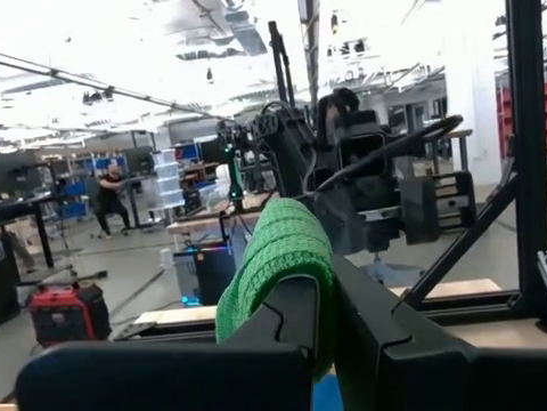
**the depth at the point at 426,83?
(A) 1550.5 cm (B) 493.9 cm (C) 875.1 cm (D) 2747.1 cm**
(B) 493.9 cm

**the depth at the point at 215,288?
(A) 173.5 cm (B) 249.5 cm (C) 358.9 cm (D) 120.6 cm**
(B) 249.5 cm

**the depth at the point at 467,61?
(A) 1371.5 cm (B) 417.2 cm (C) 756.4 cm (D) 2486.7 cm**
(B) 417.2 cm

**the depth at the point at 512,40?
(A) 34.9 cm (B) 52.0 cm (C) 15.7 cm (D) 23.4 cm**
(B) 52.0 cm

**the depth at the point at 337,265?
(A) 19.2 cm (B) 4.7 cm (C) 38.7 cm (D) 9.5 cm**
(D) 9.5 cm

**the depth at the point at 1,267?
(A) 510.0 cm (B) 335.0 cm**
(B) 335.0 cm

